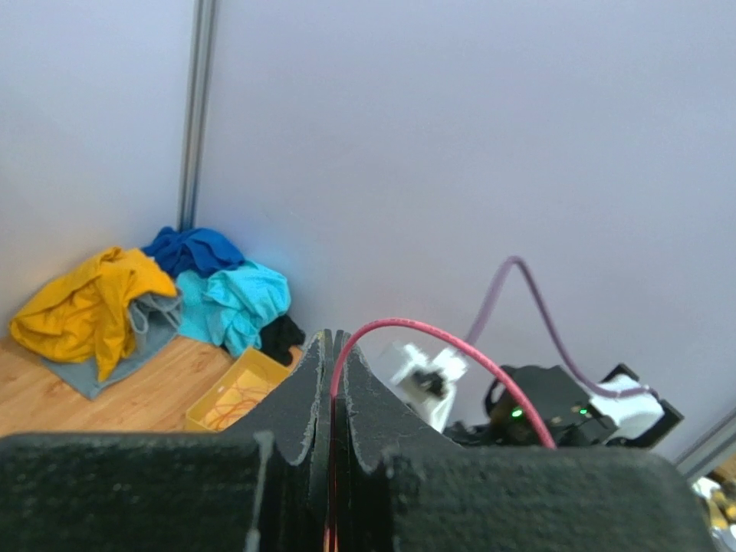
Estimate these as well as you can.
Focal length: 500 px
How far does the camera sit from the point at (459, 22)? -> Around 27 inches.
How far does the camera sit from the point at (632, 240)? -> Around 27 inches.
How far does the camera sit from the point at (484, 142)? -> Around 29 inches.
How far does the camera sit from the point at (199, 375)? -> Around 35 inches.
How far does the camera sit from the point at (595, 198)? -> Around 27 inches.
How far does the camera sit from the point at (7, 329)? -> Around 32 inches.
